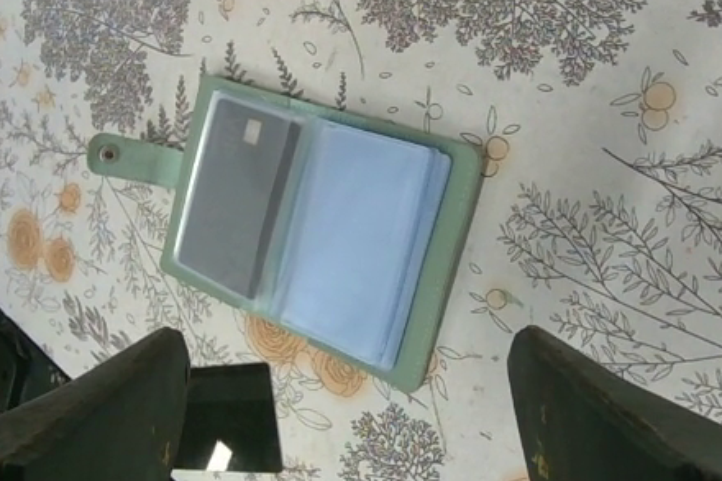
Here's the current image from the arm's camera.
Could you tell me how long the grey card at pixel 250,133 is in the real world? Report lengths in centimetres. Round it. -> 9 cm
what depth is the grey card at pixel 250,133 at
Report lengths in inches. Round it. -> 13 in
